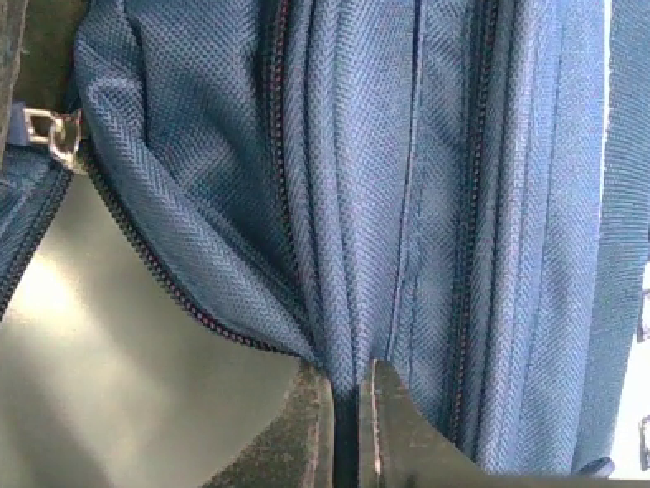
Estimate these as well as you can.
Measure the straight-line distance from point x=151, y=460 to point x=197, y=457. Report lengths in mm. I get 12 mm.
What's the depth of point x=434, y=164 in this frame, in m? Estimated at 0.140 m.
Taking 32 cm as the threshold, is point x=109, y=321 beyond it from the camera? No.
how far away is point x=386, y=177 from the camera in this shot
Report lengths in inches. Somewhere near 5.3 in.
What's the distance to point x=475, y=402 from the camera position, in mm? Around 138 mm.
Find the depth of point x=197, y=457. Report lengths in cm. It's roughly 17.6 cm from the lens.
